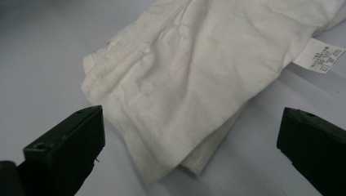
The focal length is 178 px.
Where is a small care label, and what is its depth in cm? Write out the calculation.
Location: (320, 55)
Edges: (314, 70), (323, 43)
Apparent span = √((323 - 314)² + (70 - 43)²) = 28 px
Real span ≈ 2.1 cm
Depth = focal length × real span / apparent span = 178 × 2.1 / 28 = 13.3 cm
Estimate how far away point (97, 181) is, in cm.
12.7
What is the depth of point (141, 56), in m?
0.14
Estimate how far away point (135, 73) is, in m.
0.13
